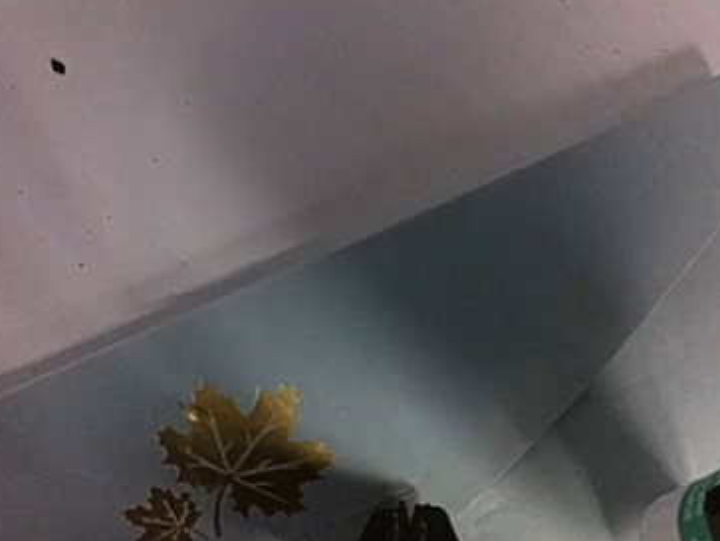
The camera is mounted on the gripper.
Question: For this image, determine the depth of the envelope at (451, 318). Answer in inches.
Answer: approx. 3.8 in

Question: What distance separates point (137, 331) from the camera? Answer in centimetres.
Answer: approx. 8.9 cm

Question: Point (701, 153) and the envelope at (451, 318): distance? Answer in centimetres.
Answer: approx. 5.3 cm

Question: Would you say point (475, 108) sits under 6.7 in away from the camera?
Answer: yes

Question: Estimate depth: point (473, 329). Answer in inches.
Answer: approx. 3.9 in

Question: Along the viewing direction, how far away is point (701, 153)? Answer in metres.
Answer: approx. 0.105 m

